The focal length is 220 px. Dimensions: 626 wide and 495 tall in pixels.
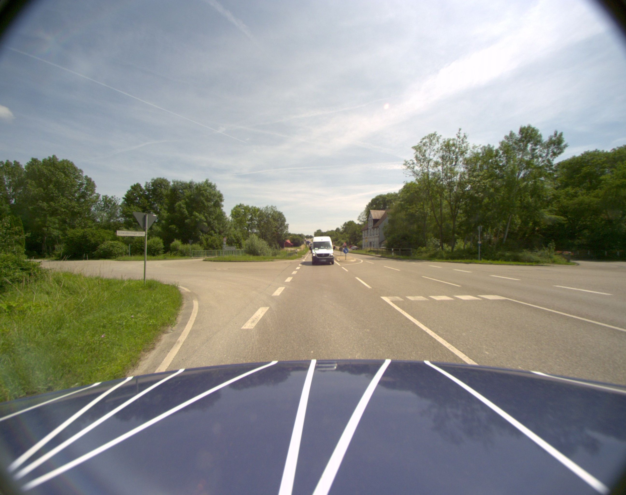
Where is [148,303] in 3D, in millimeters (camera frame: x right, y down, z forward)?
(-4630, 1480, 6136)

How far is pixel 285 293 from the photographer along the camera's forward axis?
27.2 feet

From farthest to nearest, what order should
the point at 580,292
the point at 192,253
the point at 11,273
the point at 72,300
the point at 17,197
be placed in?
the point at 17,197 > the point at 192,253 > the point at 11,273 > the point at 580,292 > the point at 72,300

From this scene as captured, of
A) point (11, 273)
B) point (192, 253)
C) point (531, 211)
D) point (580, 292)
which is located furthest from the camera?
point (192, 253)

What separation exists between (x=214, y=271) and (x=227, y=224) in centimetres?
2867

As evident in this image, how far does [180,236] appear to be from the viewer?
128 ft

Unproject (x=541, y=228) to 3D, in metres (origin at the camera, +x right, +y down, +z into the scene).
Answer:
(32.45, -3.04, 31.35)

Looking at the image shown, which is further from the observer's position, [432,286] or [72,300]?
[432,286]

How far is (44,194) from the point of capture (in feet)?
148

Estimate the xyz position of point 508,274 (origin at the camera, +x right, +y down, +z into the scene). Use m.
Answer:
(11.40, 1.43, 12.91)

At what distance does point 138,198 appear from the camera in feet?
171

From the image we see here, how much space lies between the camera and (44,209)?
46.3 meters

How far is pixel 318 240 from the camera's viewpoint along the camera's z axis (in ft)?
70.8

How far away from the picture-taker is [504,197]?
24686 mm

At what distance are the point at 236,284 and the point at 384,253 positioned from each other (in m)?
27.5

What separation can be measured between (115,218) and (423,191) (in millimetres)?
62044

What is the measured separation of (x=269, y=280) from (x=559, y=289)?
39.5 feet

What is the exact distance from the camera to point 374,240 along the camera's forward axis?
238 feet

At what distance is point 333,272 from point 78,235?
50409mm

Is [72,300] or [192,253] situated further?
[192,253]

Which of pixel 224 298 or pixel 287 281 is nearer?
pixel 224 298

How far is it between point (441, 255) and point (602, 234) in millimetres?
20340

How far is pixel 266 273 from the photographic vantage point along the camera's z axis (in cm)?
1458
